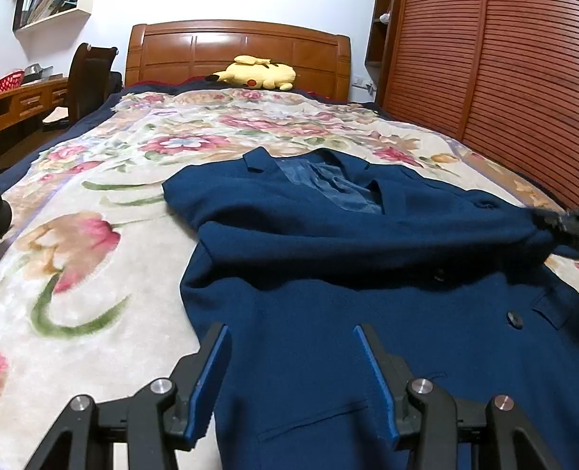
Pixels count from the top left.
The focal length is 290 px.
Out of the spot at pixel x=394, y=376 and the spot at pixel x=253, y=204, which is closer in? The spot at pixel x=394, y=376
distance camera the spot at pixel x=248, y=65
I need it in centimetres. 145.3 cm
If you measured from the camera, would the spot at pixel x=198, y=146 or the spot at pixel x=178, y=54 be closer? The spot at pixel x=198, y=146
what is distance between the spot at pixel x=248, y=65 and the spot at pixel x=394, y=376
I need it in centimetres. 173.6 cm
Is the spot at pixel x=518, y=147 at less than 200 cm from the camera? Write 1 for yes and 0 for no. 1
